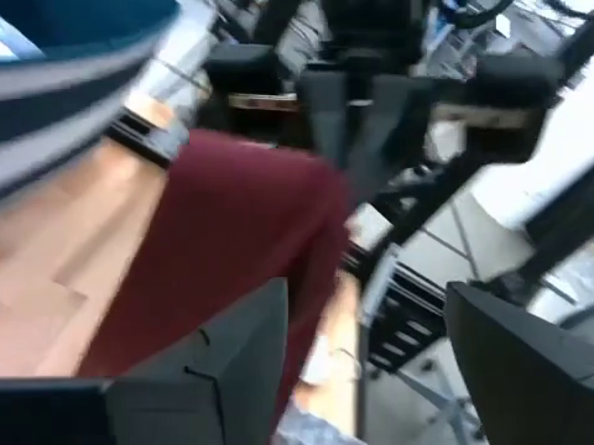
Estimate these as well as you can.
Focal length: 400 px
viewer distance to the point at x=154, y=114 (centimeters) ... 76.9
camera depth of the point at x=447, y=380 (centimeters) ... 183.5
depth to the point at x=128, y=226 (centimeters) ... 56.4
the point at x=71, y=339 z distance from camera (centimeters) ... 42.3
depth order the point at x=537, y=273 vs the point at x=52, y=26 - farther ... point at x=537, y=273
